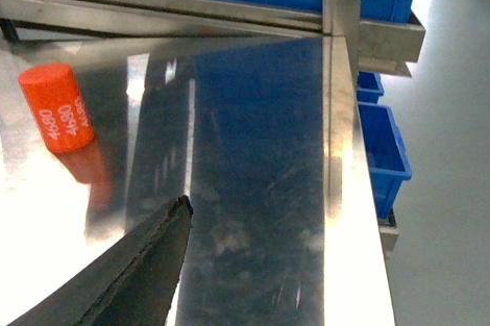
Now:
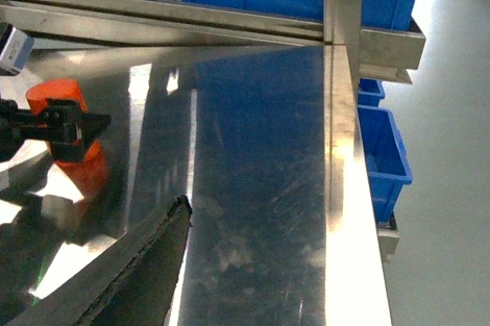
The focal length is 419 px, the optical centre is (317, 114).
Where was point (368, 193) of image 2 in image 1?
[368, 180]
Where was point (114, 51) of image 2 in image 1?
[110, 42]
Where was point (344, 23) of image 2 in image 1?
[343, 15]
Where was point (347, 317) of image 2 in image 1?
[347, 300]
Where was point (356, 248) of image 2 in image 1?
[355, 232]
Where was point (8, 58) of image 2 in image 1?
moved
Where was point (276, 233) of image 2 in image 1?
[274, 218]
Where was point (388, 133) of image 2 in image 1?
[387, 130]
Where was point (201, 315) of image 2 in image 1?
[196, 298]
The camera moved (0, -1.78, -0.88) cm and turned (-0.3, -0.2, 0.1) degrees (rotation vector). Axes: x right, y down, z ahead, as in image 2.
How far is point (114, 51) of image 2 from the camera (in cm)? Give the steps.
Same point in image 1: (110, 42)
Lens distortion: small
Without the rotation = (110, 42) rotated by (0.3, 0.2, -0.1) degrees = (112, 40)
Shift in y = 40 - 51 = -11 px
Pixels from centre = 40 - 114 = -74 px
Depth = (focal length * move down - pixels from centre * move ahead) / shift = (419 * (-1.78) - (-74) * (-0.88)) / (-11) = (-745.82 - 65.12) / (-11) = -810.94 / (-11) = 73.7 cm
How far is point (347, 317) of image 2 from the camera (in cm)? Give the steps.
Same point in image 1: (347, 300)
Lens distortion: small
Without the rotation = (347, 300) rotated by (0.3, 0.2, -0.1) degrees = (349, 297)
Shift in y = 297 - 317 = -20 px
Pixels from centre = 297 - 114 = 183 px
Depth = (focal length * move down - pixels from centre * move ahead) / shift = (419 * (-1.78) - 183 * (-0.88)) / (-20) = (-745.82 - (-161.04)) / (-20) = -584.78 / (-20) = 29.2 cm
